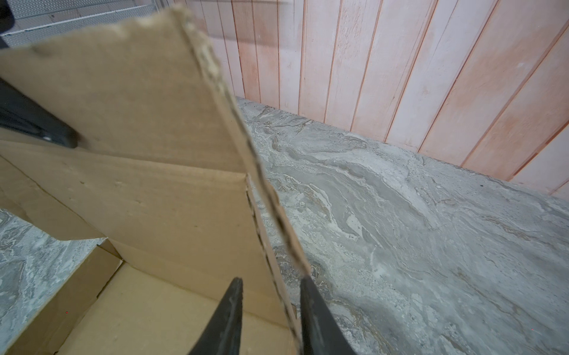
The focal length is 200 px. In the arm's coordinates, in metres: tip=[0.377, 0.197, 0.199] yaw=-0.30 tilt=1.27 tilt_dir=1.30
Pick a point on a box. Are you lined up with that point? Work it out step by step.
Box: pixel (151, 186)
Spot straight below the gripper: (283, 347)
Gap right in the image ~ -0.061 m
Gap up in the image ~ 0.042 m
Image right, in the arm's axes = (cos(yaw), sin(yaw)) = (cos(-0.30), sin(-0.30)) = (0.955, -0.296)
Image up, in the arm's axes = (-sin(yaw), cos(yaw)) = (0.296, 0.955)
Move = gap right * image right + gap up * image up = -0.061 * (0.955, -0.296) + 0.042 * (0.296, 0.955) = (-0.046, 0.058) m
Target = tip + move = (0.377, 0.197) + (-0.046, 0.058) = (0.331, 0.255) m
Length of the move = sqrt((-0.046)**2 + 0.058**2) = 0.074 m
Lined up (within 0.02 m)? 0.074 >= 0.02, so no
